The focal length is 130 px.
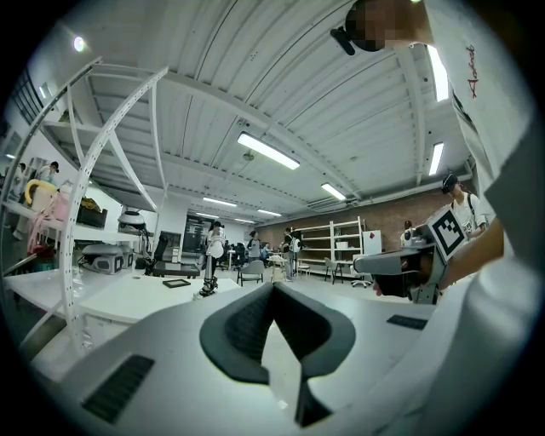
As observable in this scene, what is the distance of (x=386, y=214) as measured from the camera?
337.6 centimetres

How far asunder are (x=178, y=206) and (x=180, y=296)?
5238 millimetres

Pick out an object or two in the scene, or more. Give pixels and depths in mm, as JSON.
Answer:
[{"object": "lamp", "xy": [209, 264], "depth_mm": 599}]

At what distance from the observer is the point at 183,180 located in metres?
3.594

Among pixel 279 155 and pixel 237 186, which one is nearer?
pixel 279 155

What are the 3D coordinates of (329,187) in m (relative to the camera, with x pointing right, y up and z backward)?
(1.502, 0.709, -3.037)

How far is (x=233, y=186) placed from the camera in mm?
3995

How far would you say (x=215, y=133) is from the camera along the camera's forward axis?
195.3cm

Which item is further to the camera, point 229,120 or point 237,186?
point 237,186

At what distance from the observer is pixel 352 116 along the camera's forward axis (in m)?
1.459

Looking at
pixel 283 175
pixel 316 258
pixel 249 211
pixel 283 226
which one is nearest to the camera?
pixel 283 175

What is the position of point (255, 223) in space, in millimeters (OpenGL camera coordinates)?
(-713, -359, -5842)

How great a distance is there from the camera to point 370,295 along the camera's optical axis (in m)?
2.092

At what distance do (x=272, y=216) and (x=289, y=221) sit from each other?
1.063 m

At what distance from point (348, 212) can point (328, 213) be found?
33.66 inches

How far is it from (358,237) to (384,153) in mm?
2813

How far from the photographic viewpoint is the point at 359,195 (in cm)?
395.4

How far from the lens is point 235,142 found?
7.258ft
